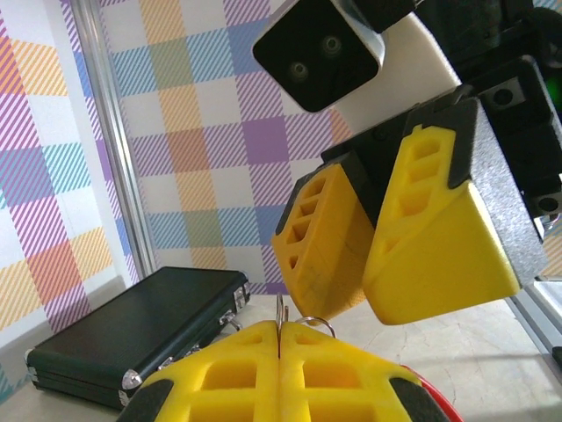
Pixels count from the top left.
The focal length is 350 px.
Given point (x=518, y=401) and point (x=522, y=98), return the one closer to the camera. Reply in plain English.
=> Point (x=522, y=98) is the nearer one.
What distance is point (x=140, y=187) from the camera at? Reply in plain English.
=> About 791 millimeters from the camera.
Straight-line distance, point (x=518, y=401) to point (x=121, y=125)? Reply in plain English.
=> 815 millimeters or so.
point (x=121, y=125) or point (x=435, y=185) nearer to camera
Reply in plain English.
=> Point (x=435, y=185) is closer to the camera.
